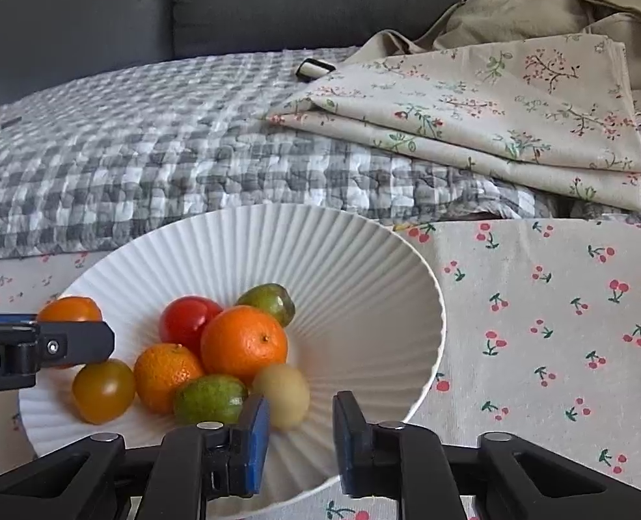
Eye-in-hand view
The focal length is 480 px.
Input: Work out how far the spot at pixel <595, 371> is from the camera's viewpoint. In centimeters, please. No need to be exact. Tell me briefly.
Output: Estimated at 22 cm.
Input: Report the point-to-point distance between the cherry cloth at pixel <594, 333> and the spot at pixel <500, 34>. In centimeters, please. No need to be exact. Tell me briefly.
Output: That's roughly 41 cm.
Input: Could you estimate how far the cherry cloth at pixel <594, 333> is from the camera in centimeters? No need to be exact. Tell me briefly.
Output: It's 23 cm away.
Input: Next, the distance between the spot at pixel <235, 30> and the tomato at pixel <71, 308>. In centimeters, please. No need to be exact. Tell me briefly.
Output: It's about 70 cm.
